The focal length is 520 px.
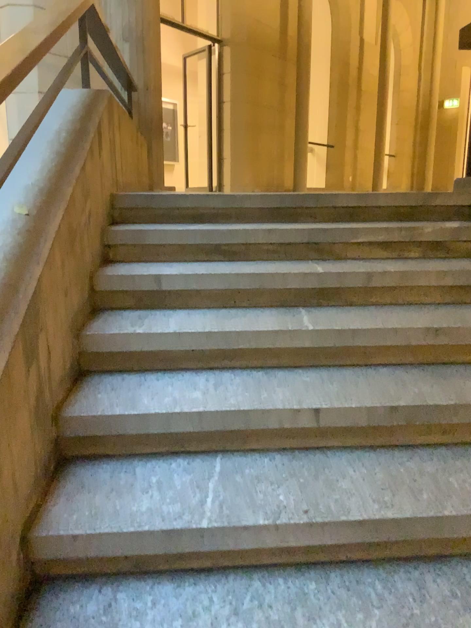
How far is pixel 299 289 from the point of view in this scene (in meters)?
2.18

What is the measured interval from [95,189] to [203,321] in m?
0.79

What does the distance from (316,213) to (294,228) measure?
17 centimetres

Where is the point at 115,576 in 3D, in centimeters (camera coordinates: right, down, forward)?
(-29, 66, 129)

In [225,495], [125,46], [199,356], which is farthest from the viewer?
[125,46]

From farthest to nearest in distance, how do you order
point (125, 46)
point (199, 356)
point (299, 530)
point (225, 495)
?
point (125, 46) > point (199, 356) > point (225, 495) > point (299, 530)

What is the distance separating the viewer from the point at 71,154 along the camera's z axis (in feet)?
6.61

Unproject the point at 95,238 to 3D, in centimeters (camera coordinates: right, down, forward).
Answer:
(-58, -29, 217)

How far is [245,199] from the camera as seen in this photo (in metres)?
2.71

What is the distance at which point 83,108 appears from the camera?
2430 millimetres

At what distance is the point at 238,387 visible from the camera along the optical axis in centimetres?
173

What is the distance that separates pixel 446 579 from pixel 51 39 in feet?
6.42

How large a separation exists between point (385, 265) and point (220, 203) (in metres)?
0.89

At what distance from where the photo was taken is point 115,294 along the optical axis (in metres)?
2.08

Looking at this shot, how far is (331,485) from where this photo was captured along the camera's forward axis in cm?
141

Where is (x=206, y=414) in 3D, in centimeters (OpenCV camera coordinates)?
(-8, 32, 154)

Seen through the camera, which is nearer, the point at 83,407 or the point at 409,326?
the point at 83,407

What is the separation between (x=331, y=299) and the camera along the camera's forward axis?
2176 mm

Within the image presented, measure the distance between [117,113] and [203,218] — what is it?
0.87 m

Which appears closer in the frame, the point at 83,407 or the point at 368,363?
the point at 83,407

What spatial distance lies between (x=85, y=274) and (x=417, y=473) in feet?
4.31

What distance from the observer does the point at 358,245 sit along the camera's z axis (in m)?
2.48

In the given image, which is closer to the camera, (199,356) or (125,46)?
(199,356)
